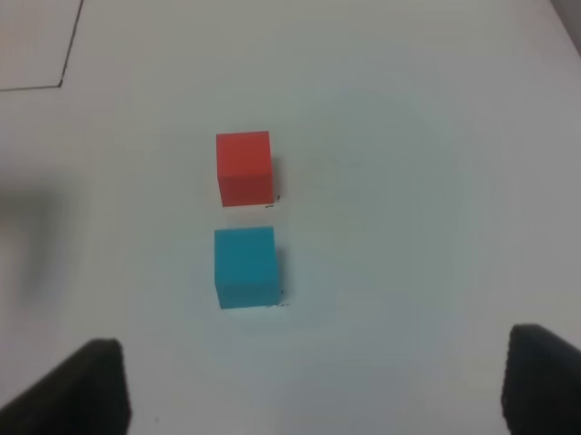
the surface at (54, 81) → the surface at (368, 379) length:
38 cm.
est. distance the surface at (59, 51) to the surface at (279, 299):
34 cm.
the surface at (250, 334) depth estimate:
37 cm.
